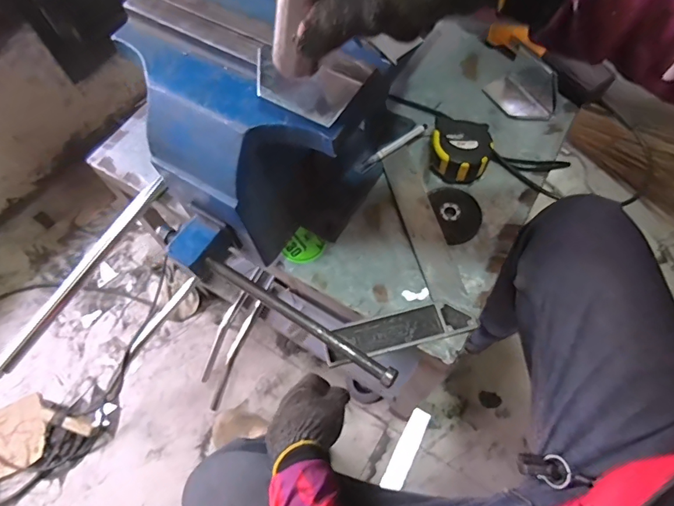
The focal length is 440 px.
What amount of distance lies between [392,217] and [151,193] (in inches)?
13.73

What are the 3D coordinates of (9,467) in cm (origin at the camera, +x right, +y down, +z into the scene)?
(-71.5, 46.7, 95.9)

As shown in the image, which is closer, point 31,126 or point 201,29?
point 201,29

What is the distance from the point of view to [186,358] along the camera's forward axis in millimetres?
1064

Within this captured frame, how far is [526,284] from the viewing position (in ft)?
1.719

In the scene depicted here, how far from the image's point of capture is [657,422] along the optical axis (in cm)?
42.8

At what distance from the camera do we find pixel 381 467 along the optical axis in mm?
952

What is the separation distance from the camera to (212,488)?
486 millimetres

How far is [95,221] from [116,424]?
1.876ft

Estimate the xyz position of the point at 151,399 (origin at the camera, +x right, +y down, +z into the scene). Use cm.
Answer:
(-43.3, 34.3, 102.8)

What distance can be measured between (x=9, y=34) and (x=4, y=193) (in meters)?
0.421

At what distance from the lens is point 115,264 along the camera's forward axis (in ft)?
3.892

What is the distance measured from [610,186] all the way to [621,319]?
3.193 feet

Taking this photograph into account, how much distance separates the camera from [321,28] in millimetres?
282

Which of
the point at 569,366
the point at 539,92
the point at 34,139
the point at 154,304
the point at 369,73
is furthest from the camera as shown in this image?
the point at 34,139

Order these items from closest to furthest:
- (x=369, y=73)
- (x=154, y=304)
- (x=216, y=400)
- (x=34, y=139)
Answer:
(x=369, y=73) → (x=216, y=400) → (x=154, y=304) → (x=34, y=139)

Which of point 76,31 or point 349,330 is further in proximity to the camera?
point 76,31

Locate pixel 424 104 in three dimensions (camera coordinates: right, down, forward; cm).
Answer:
(14.0, -23.6, 70.0)

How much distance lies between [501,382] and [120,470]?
0.874m

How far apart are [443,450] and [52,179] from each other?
1.291 meters

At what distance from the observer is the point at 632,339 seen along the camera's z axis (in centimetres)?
44.1

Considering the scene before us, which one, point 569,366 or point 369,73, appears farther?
point 569,366

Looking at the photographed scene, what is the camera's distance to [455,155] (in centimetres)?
59.5
